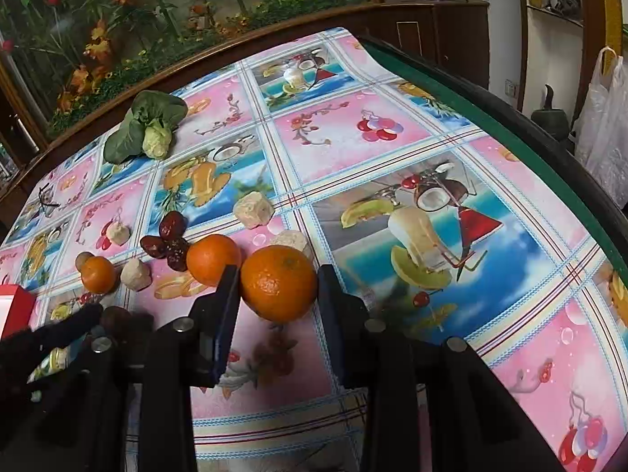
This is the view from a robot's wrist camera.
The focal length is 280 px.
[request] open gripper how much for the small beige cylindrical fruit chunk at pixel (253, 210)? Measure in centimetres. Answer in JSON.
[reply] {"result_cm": 2.3}
